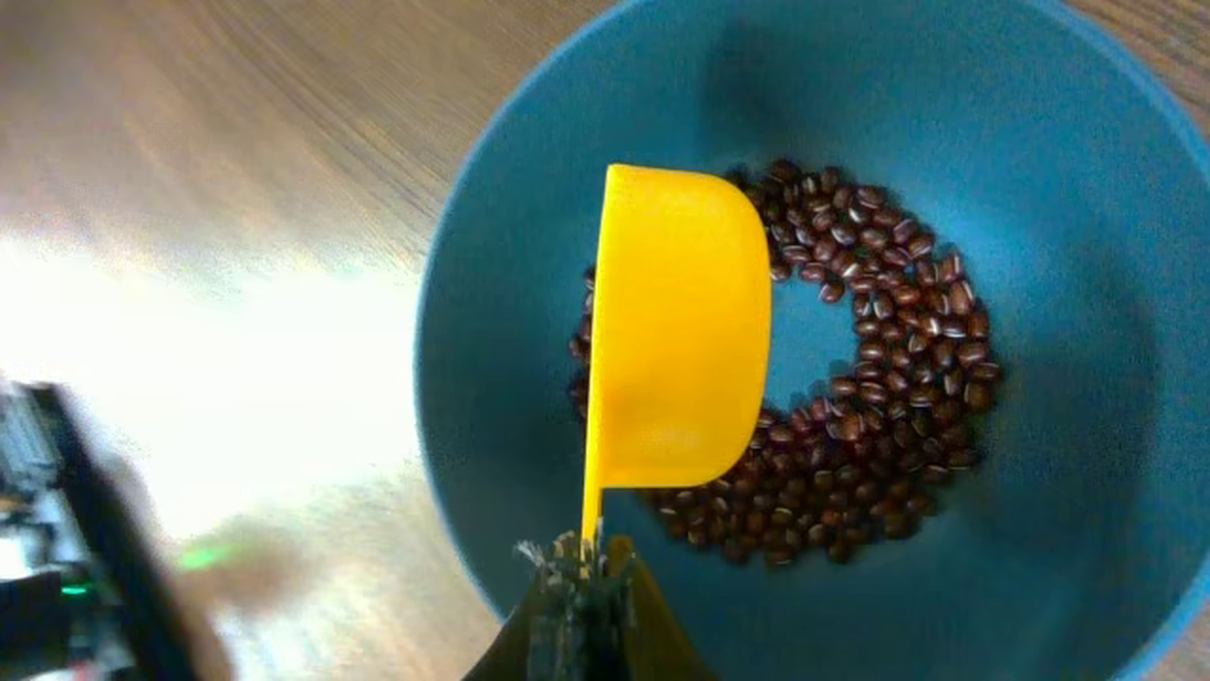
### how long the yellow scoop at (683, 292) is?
around 57 mm

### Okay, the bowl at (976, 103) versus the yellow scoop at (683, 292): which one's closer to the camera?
the yellow scoop

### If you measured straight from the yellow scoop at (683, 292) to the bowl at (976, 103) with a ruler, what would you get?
around 83 mm

